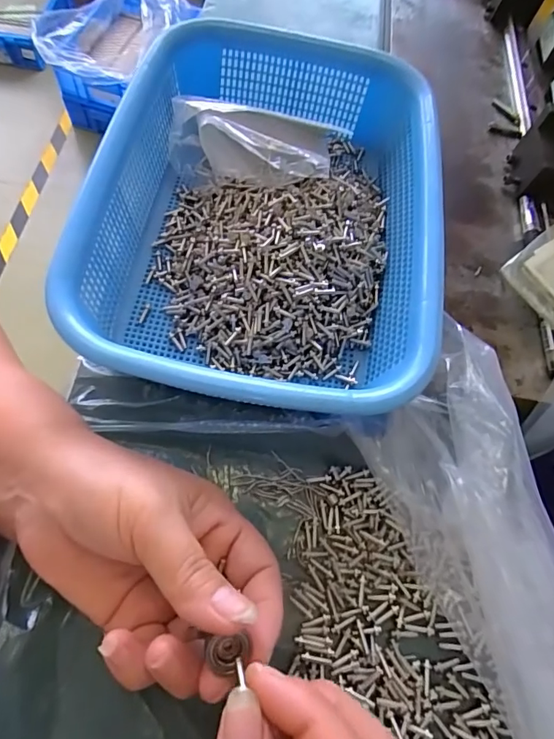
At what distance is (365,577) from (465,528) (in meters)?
0.059

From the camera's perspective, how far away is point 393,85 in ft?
1.087

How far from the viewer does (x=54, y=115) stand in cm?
135.0

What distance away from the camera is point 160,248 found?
320mm

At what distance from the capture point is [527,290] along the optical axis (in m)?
0.304

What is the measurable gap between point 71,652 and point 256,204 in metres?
0.275

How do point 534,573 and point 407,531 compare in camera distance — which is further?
point 407,531

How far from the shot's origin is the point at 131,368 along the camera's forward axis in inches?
8.50

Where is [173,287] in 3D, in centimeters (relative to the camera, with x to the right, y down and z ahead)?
(-7.2, -5.8, 30.9)

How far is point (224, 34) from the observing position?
0.330 m

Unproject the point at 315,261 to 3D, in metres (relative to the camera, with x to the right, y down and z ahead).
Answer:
(0.024, -0.071, 0.294)

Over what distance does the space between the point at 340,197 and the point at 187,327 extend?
14.5 cm

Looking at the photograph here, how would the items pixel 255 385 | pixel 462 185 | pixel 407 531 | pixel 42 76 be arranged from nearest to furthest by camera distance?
1. pixel 255 385
2. pixel 407 531
3. pixel 462 185
4. pixel 42 76

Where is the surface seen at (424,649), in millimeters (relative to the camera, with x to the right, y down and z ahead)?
(76, 144, 254)

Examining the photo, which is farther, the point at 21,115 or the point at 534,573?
the point at 21,115

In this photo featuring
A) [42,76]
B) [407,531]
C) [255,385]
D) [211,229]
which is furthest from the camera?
[42,76]

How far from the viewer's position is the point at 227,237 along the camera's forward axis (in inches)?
11.68

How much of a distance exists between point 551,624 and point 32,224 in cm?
137.6

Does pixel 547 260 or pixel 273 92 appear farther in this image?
pixel 273 92

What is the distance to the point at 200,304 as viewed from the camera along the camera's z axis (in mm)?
297

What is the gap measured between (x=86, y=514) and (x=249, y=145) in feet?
0.768

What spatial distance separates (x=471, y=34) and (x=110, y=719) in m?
0.616

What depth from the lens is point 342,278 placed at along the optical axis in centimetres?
30.3
